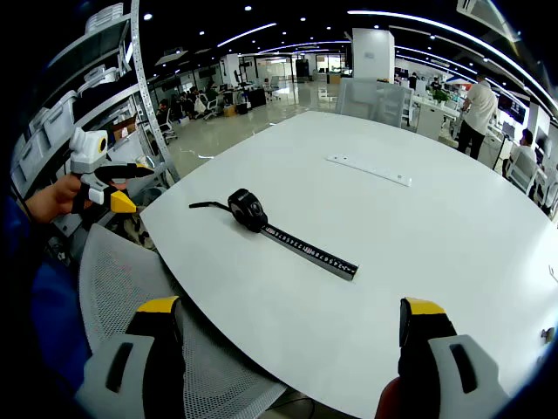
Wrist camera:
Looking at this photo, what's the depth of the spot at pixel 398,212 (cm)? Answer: Looks like 40.6 centimeters.
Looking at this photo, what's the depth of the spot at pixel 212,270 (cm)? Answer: Looks like 35.3 centimeters.
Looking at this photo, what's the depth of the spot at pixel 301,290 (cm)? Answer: Looks like 30.7 centimeters.
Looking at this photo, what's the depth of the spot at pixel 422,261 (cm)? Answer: Looks like 30.3 centimeters.
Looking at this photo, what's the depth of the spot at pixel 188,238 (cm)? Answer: Looks like 42.3 centimeters.
